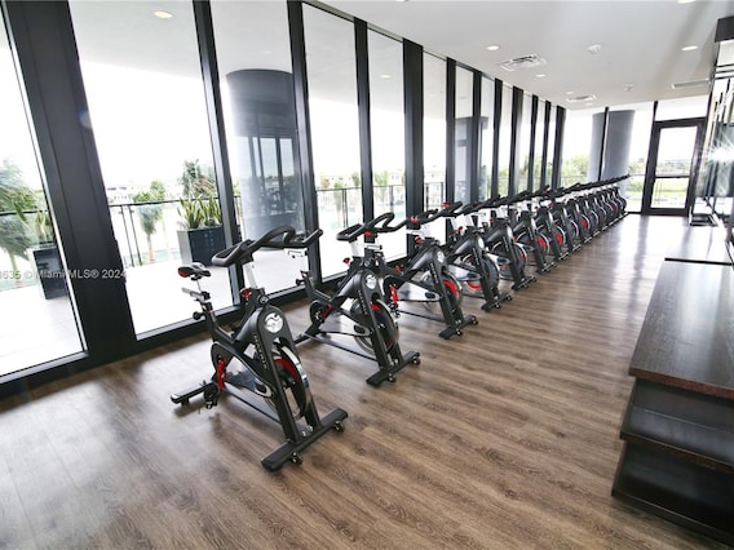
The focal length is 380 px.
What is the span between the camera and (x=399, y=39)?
509cm

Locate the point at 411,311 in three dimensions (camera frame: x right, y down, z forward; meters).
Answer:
(0.47, 0.38, 3.91)

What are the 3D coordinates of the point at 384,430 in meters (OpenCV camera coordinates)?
(0.10, 0.86, 2.10)

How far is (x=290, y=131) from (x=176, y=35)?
1.93 meters

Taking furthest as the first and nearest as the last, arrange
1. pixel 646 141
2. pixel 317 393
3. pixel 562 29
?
pixel 646 141 > pixel 562 29 > pixel 317 393

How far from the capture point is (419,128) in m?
5.33

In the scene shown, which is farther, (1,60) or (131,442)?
(1,60)

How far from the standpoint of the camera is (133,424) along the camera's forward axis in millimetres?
2292

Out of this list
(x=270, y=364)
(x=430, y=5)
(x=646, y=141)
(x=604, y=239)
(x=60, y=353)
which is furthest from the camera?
(x=646, y=141)

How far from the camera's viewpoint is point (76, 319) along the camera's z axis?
294cm

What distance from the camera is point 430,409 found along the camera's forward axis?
2264 millimetres

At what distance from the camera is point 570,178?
11.7m

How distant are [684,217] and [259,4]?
1131cm

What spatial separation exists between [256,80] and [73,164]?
11.7 ft

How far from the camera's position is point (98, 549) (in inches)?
58.9

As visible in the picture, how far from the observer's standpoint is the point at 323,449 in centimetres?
198

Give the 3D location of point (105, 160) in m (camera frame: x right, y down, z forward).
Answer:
(-2.09, -0.92, 3.09)

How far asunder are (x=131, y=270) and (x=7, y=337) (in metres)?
1.76

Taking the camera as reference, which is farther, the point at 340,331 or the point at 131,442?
the point at 340,331

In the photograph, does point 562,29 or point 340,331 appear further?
point 562,29

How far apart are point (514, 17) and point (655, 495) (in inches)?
179

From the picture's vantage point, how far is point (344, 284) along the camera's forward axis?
9.26ft

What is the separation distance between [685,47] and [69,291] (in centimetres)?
787
